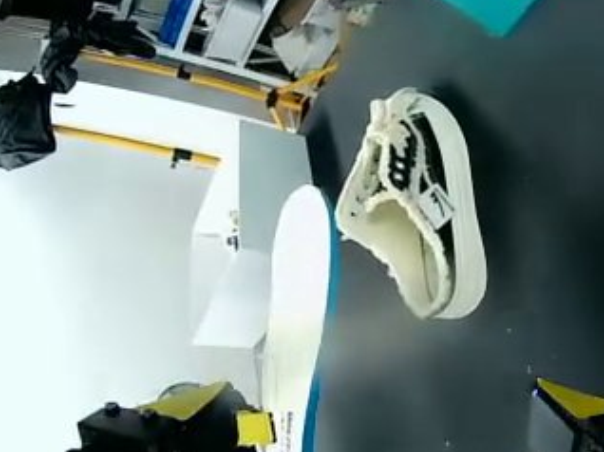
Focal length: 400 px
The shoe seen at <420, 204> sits 34 centimetres from the camera.
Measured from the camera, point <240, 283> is 63 centimetres away.
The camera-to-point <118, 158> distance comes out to 210 centimetres.
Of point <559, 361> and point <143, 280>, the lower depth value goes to point <559, 361>.
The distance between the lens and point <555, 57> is 29 centimetres.
